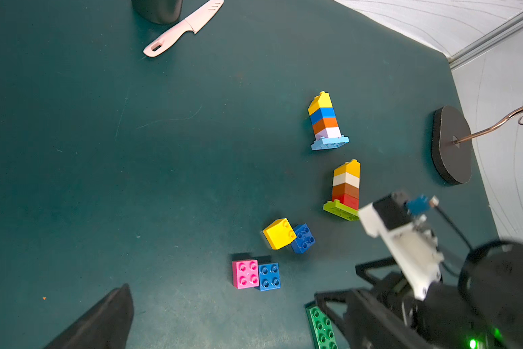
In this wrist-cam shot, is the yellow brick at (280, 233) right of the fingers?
Yes.
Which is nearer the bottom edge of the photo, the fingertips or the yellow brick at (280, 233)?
The fingertips.
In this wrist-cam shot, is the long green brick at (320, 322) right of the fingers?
Yes.
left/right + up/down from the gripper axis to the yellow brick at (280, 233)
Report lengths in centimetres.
5.9 centimetres to the right, 12.7 centimetres down.
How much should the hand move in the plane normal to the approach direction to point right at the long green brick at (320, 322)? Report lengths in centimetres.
11.9 centimetres to the right, 24.1 centimetres down.
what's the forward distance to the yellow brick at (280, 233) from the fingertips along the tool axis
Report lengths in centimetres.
19.5 centimetres.
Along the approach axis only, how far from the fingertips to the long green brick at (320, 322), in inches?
5.6 inches.
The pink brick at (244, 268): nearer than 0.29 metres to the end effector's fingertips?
Yes.
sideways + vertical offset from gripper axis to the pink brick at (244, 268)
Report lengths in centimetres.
0.6 centimetres to the right, 15.3 centimetres down.
